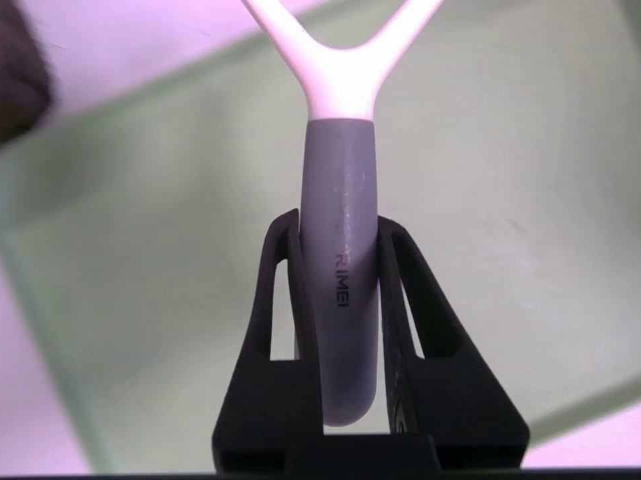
What's the distance from my viewpoint to the spot at pixel (178,228)? Answer in centimeters. Just the number.
Answer: 24.4
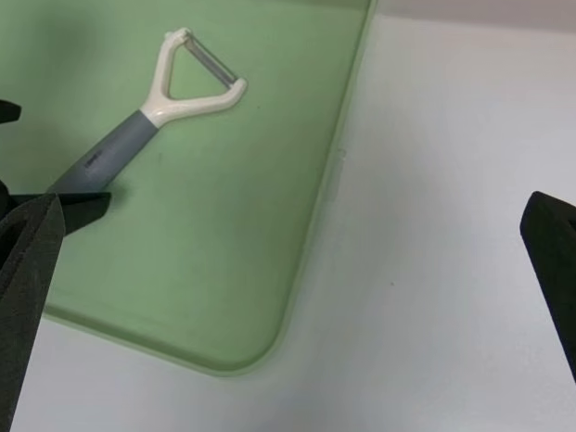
What's the distance from my viewpoint to the Y-shaped vegetable peeler at (126,132)? Answer in centimeters. Just the number.
Answer: 36.2
